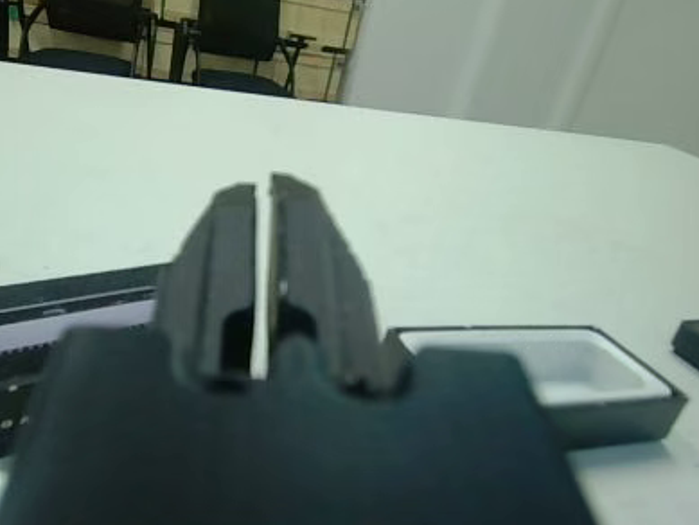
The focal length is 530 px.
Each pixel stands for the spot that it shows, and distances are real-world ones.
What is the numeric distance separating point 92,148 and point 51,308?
0.806 feet

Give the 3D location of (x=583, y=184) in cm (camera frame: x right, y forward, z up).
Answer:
(23.9, 59.4, 8.2)

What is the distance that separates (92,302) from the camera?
173mm

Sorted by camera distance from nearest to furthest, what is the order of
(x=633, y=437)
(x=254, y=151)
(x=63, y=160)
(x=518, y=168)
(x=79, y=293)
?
(x=79, y=293) → (x=633, y=437) → (x=63, y=160) → (x=254, y=151) → (x=518, y=168)

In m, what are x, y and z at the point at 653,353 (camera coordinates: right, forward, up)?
(0.157, 0.310, -0.047)

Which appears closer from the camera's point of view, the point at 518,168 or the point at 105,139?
the point at 105,139

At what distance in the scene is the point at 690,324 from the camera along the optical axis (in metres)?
0.32

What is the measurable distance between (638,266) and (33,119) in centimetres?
47.6

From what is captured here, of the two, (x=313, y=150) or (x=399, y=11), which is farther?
(x=399, y=11)

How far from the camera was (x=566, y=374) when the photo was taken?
0.824 feet

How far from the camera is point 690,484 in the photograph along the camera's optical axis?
0.22 m

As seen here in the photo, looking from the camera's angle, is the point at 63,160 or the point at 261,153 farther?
the point at 261,153

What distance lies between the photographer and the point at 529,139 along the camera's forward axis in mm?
739

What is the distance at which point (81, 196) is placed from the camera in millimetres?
299

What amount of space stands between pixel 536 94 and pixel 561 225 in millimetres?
2794

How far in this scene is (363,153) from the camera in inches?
20.24

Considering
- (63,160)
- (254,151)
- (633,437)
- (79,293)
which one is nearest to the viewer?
(79,293)

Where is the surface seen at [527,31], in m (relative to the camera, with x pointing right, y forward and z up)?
(0.890, 2.819, 1.173)

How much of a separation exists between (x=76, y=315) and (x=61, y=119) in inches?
12.47

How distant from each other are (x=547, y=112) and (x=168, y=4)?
81.30 inches

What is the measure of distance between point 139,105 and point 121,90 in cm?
4.8

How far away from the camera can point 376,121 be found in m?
0.65

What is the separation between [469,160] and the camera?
0.58 metres
